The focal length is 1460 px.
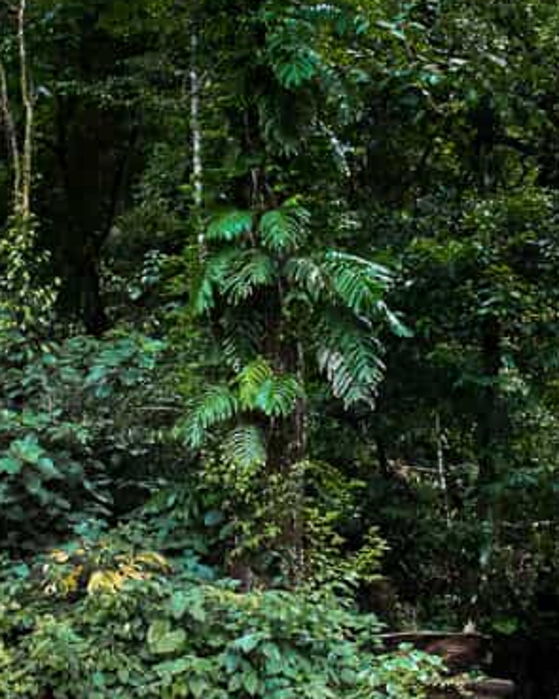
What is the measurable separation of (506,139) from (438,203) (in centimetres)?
97

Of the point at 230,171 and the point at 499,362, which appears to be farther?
the point at 499,362

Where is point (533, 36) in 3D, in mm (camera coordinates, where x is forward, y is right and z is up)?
(13253, 2287, 2819)

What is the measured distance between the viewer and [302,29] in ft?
34.5

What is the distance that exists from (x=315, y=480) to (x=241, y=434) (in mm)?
2098

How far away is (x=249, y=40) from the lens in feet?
35.3

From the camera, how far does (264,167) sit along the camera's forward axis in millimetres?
10863

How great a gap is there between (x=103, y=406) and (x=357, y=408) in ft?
10.8

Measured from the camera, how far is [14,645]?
31.8ft

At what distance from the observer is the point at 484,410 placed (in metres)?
13.6

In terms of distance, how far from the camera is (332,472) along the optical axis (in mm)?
11906

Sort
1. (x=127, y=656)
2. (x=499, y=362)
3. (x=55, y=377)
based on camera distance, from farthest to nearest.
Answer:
(x=499, y=362)
(x=55, y=377)
(x=127, y=656)

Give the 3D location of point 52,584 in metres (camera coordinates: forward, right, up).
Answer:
(9.50, -1.49, -1.54)

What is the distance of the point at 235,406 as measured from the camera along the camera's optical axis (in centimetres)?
1032

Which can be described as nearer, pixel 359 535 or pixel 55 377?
pixel 55 377

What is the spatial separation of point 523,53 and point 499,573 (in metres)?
4.95

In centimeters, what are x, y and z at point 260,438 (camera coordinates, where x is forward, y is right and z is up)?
(1039, -14, -64)

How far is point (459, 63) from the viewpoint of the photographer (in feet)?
38.5

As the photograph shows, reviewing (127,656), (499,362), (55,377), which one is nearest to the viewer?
(127,656)

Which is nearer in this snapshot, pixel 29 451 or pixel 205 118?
pixel 29 451

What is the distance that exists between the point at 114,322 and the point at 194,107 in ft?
12.1

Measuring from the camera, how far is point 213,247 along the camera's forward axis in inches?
426

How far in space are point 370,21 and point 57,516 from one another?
4.40 meters
